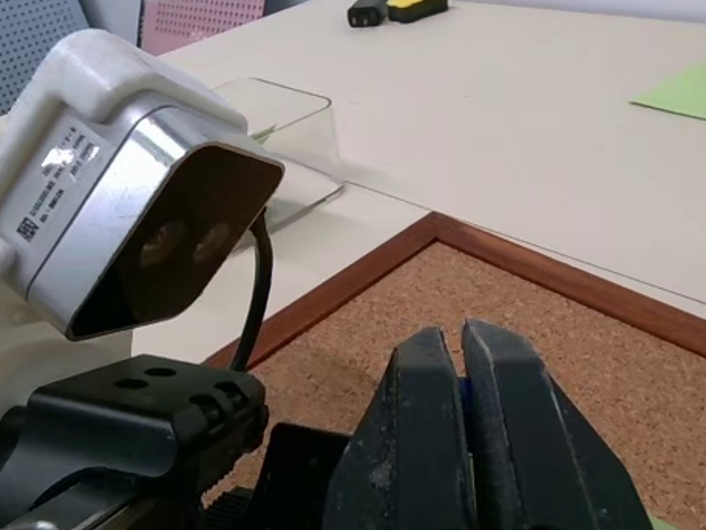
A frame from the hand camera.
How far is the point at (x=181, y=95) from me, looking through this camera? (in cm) 10.9 cm
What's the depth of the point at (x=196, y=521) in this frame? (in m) 0.120 m
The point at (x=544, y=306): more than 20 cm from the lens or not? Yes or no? yes
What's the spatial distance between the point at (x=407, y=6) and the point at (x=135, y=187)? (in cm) 63.0 cm
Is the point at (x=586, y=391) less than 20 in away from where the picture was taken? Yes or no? yes
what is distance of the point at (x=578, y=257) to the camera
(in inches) 11.2 in
